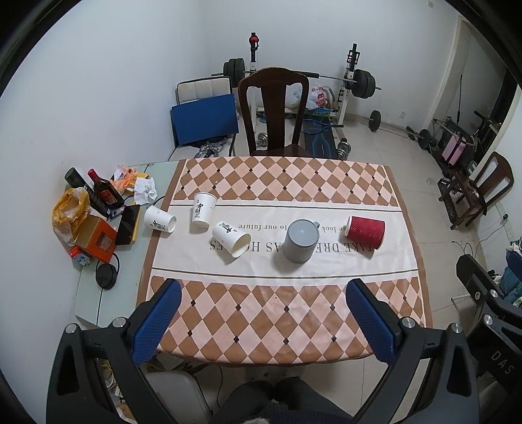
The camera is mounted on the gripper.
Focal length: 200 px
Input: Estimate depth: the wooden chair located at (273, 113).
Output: 105.9 centimetres
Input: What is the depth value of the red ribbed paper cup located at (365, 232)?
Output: 49.8 centimetres
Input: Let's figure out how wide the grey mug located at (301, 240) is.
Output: 7.5 centimetres
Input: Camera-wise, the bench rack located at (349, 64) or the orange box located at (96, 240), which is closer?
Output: The orange box
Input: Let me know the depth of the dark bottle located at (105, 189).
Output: 54.6 centimetres
